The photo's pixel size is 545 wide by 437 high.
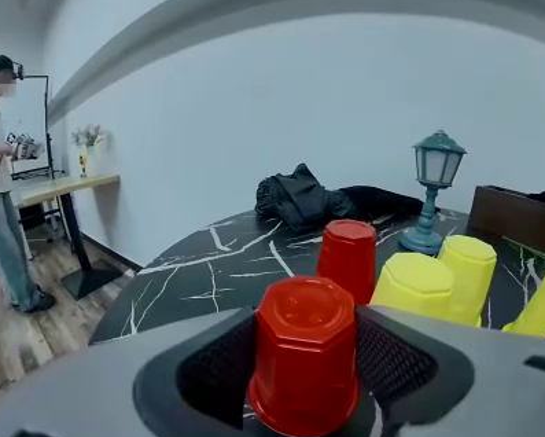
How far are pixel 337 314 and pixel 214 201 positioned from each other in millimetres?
867

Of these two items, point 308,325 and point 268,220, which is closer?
point 308,325

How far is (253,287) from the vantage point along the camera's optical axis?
0.227 m

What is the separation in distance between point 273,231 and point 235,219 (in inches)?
4.05

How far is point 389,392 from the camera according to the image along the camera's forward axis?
59mm

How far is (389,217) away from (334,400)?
426 millimetres

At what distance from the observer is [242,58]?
64.7cm

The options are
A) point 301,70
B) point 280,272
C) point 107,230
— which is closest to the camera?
point 280,272

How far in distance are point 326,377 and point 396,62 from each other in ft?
2.394

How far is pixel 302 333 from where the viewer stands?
0.081 m

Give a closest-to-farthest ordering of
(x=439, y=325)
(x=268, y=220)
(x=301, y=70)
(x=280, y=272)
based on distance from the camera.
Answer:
(x=439, y=325) → (x=280, y=272) → (x=268, y=220) → (x=301, y=70)

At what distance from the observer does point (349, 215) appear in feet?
1.338

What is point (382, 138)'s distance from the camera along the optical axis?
543 millimetres

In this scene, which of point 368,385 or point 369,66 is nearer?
point 368,385

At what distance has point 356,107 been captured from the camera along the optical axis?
0.547 m

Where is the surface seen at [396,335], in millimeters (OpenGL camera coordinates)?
(41, -41, -58)

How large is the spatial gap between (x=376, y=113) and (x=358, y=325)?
636 mm

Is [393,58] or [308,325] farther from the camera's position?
[393,58]

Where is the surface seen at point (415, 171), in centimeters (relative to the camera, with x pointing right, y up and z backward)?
(42.8, 14.2, -52.6)

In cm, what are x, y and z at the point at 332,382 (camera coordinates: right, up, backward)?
(2.6, -7.7, -8.0)

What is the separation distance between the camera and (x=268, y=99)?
658 mm

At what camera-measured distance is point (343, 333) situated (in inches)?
3.12

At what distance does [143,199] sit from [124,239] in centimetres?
50.5
